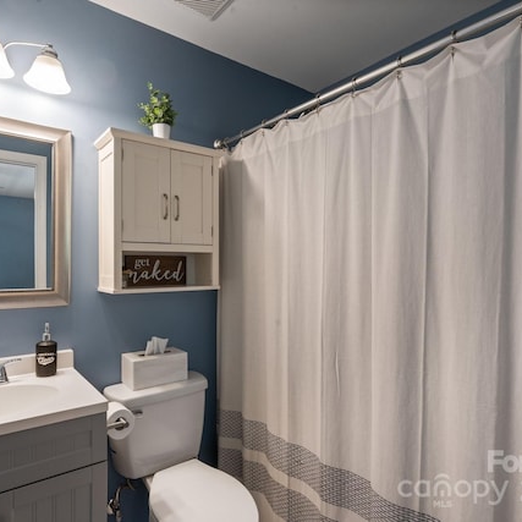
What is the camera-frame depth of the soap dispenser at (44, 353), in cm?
134.9
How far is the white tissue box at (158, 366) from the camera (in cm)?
154.1
